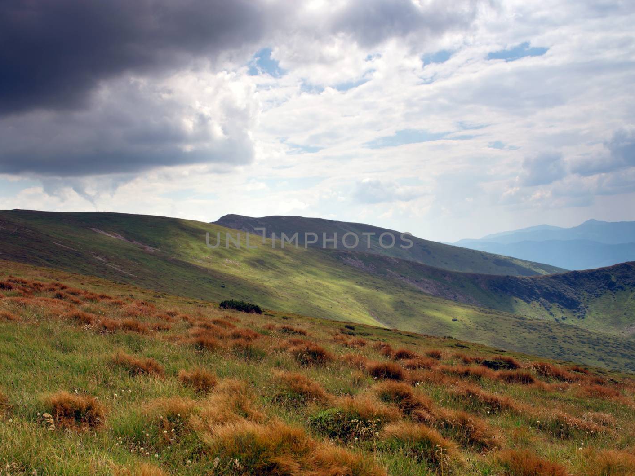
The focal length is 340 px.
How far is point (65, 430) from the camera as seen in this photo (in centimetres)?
477

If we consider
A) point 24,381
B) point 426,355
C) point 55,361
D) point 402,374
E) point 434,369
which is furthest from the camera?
point 426,355

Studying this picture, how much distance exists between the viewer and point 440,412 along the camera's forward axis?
7276 mm

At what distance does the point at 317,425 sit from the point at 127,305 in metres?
16.4

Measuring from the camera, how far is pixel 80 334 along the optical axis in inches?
419

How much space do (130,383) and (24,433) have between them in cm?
261

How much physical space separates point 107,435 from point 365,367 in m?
7.77

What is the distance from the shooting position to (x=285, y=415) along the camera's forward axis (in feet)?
21.5

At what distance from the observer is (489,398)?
30.4 feet

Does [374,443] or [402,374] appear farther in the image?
[402,374]

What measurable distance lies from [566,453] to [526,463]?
2.05 m

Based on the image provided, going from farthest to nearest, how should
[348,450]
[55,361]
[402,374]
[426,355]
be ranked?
[426,355] > [402,374] > [55,361] > [348,450]

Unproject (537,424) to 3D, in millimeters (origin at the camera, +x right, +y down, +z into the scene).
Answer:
(5100, 4354, 8138)

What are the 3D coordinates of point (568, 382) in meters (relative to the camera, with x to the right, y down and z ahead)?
(10.15, 5.90, 14.23)

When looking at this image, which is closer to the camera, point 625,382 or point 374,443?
point 374,443

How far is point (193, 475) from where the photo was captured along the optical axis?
13.8 feet

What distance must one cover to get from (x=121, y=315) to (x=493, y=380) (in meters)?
16.0

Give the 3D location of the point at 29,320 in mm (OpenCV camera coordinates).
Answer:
(-9824, 2842, 11425)

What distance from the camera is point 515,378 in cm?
1353

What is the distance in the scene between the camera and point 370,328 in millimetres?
57161

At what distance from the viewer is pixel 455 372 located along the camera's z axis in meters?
12.9

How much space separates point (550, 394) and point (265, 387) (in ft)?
33.2

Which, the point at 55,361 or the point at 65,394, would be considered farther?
the point at 55,361
